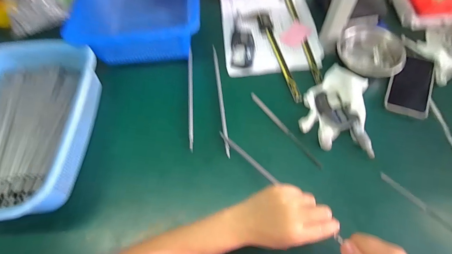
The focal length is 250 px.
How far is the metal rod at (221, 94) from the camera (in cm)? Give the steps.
Edge pixels: (213, 45), (228, 158)
Real span ≈ 23.9 cm
Span in pixels = sqrt((228 - 213)^2 + (158 - 45)^2) = 114 px
Distance from the camera = focal length * real span / span in pixels = 250 * 23.9 / 114 = 52.4 cm
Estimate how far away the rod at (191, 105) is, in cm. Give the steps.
Edge pixels: (189, 47), (191, 151)
Real span ≈ 22.2 cm
Span in pixels = sqrt((191 - 189)^2 + (151 - 47)^2) = 104 px
Distance from the camera = focal length * real span / span in pixels = 250 * 22.2 / 104 = 53.4 cm
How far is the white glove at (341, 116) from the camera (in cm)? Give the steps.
Edge pixels: (331, 66), (331, 149)
Real span ≈ 16.2 cm
Span in pixels = 149 - 66 = 83 px
Distance from the camera = focal length * real span / span in pixels = 250 * 16.2 / 83 = 48.8 cm
